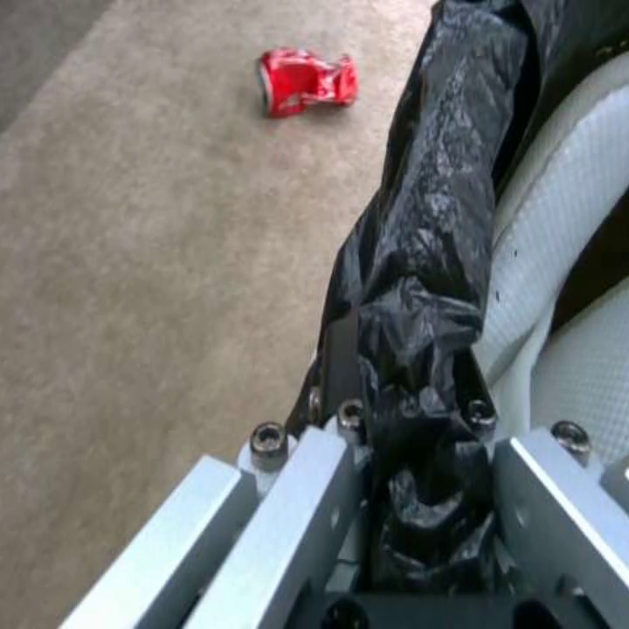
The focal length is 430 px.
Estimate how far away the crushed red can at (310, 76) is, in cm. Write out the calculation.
Actual size ≈ 12.5 cm
Opposite edges: (262, 85), (355, 69)
Size in pixels = √((355 - 262)² + (85 - 69)²) = 94 px
Depth = focal length × actual size / size in pixels = 430 × 12.5 / 94 = 57.2 cm
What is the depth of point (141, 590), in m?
0.063
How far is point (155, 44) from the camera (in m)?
0.595
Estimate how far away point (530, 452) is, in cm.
8.5
